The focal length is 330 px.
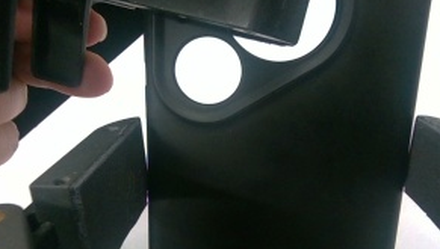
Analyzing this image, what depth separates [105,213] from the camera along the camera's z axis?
0.074 metres

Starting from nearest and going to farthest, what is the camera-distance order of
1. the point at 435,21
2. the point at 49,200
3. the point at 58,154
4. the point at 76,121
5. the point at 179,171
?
1. the point at 49,200
2. the point at 179,171
3. the point at 435,21
4. the point at 58,154
5. the point at 76,121

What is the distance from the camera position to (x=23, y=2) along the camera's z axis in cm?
11.6

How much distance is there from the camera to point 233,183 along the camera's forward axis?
0.085m

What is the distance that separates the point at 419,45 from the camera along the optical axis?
0.082m

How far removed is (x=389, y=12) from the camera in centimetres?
8.0

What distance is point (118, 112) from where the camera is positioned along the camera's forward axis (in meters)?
0.361

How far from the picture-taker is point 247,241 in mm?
85

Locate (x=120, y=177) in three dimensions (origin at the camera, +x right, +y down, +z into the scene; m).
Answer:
(-0.023, 0.013, 0.080)

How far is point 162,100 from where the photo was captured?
0.283 feet

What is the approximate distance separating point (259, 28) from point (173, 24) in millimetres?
27

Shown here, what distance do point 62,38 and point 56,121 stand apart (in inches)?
12.76

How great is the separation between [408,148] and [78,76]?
0.108m

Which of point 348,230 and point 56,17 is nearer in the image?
point 348,230

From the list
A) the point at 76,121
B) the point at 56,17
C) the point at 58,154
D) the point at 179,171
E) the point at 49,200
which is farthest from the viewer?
the point at 76,121

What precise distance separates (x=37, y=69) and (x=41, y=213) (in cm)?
6.7

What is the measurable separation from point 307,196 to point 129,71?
0.363 meters

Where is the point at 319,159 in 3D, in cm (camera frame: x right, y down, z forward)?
(2.6, 0.9, 8.2)

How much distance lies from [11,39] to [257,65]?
0.195 ft

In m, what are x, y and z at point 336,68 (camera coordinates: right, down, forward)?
(0.029, -0.014, 0.081)

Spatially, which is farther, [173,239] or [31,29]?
[31,29]

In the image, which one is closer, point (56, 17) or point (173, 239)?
point (173, 239)

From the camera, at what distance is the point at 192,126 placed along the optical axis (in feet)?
0.278
